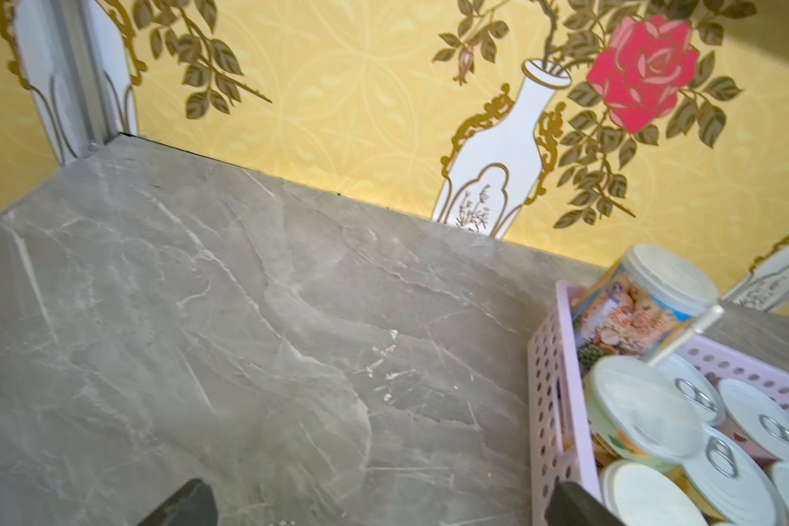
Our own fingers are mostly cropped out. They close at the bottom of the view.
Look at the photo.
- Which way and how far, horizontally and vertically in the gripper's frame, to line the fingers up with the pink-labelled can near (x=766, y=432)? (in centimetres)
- 32.8 centimetres right, 13.9 centimetres down
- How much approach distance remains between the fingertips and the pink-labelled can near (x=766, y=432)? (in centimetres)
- 15.5 centimetres
